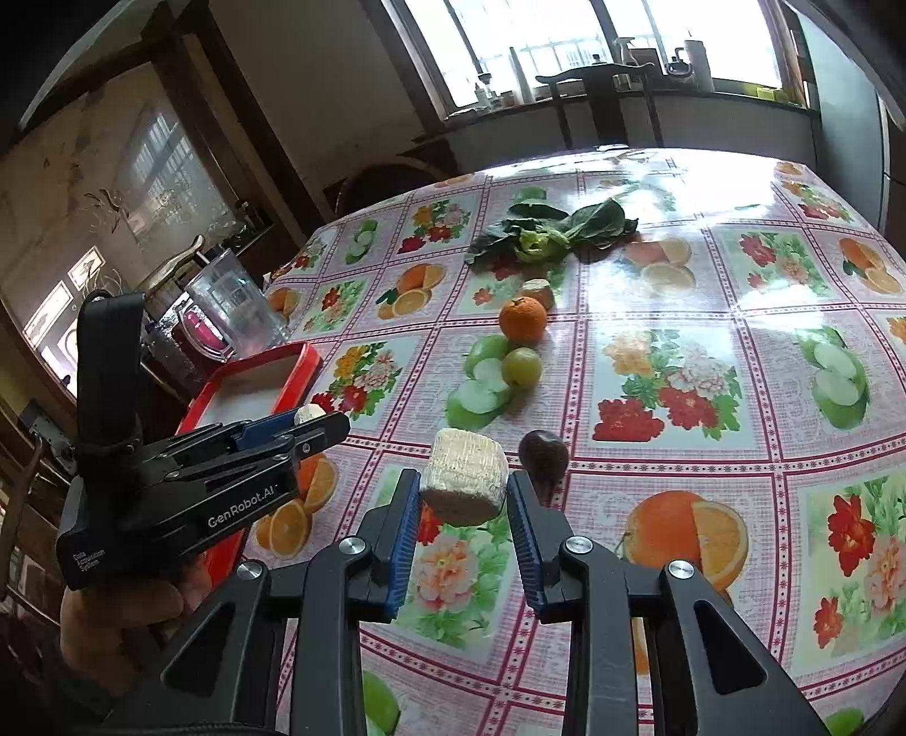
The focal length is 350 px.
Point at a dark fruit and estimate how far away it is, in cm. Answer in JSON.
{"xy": [542, 450], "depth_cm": 16.7}
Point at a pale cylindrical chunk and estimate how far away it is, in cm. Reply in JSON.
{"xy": [464, 479], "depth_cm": 11.3}
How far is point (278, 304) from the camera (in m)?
0.47
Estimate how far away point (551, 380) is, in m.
0.22
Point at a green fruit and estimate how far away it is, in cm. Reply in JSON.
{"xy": [520, 366], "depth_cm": 21.0}
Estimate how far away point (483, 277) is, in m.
0.33
